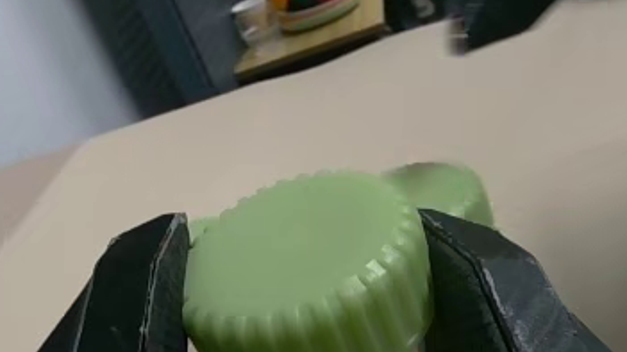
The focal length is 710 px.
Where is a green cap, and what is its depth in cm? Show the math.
Pixel: (309, 276)
Opposite edges: (184, 302), (427, 276)
Size in pixels = √((427 - 184)² + (302 - 276)²) = 244 px
Physical size ≈ 2.9 cm
Distance from the camera = focal length × physical size / size in pixels = 710 × 2.9 / 244 = 8.4 cm
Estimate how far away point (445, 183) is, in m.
0.161
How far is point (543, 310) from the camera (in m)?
0.069
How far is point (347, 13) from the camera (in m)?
1.308
